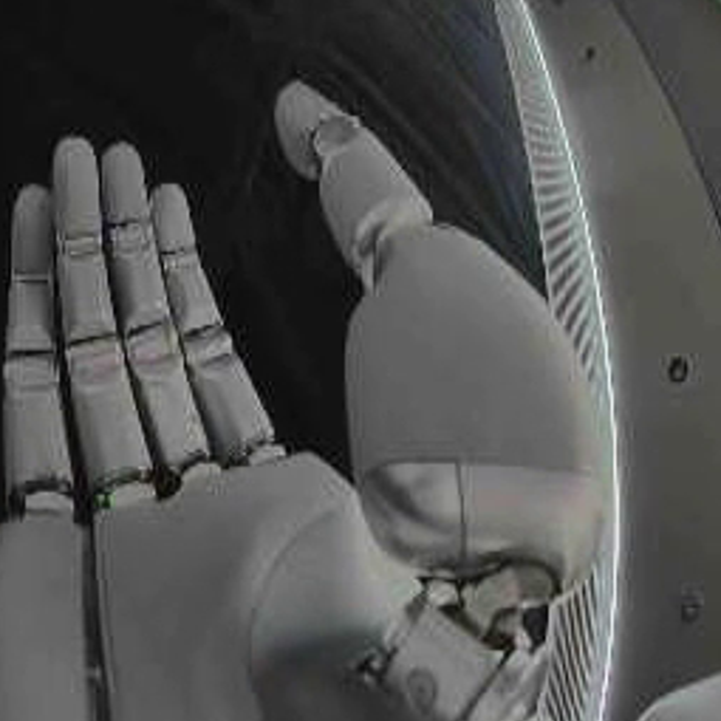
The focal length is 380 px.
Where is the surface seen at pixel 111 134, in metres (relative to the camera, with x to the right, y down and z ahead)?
(-0.363, -0.254, 0.431)

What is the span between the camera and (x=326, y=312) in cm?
68.1

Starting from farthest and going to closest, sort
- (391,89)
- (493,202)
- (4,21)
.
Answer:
1. (493,202)
2. (391,89)
3. (4,21)

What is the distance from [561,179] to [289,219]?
1.664 meters

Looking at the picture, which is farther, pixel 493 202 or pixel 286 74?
pixel 493 202

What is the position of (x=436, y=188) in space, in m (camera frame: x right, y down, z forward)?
(0.230, -0.388, 1.050)

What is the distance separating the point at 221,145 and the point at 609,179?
176.8 centimetres

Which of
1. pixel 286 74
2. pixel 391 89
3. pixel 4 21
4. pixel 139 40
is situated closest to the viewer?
pixel 4 21

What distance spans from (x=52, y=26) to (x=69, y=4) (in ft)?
0.181

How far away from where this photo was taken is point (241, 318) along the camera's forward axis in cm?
55.8

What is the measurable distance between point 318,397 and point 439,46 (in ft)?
4.399

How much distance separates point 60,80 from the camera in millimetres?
375

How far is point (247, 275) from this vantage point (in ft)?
1.891

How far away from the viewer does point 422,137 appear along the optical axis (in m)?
1.061

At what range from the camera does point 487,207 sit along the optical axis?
129.3cm

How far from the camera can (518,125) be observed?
1893 millimetres

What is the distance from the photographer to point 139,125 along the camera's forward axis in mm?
466

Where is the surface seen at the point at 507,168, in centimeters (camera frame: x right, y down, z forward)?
(68.0, -64.6, 156.3)

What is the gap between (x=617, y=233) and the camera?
4.797 ft

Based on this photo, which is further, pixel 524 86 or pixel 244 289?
pixel 524 86

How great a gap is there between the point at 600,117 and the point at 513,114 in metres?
0.486

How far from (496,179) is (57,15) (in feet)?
4.885
